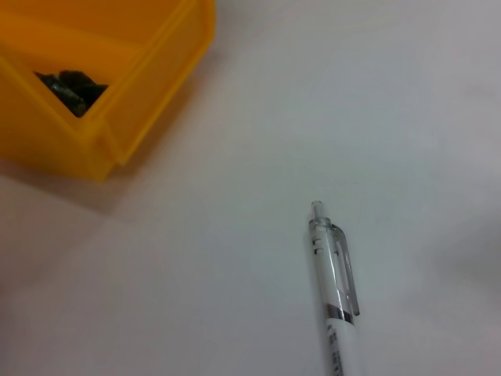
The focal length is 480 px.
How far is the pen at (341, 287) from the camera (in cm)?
23.3
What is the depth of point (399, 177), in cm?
25.7
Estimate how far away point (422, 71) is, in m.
0.31
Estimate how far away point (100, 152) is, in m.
0.21
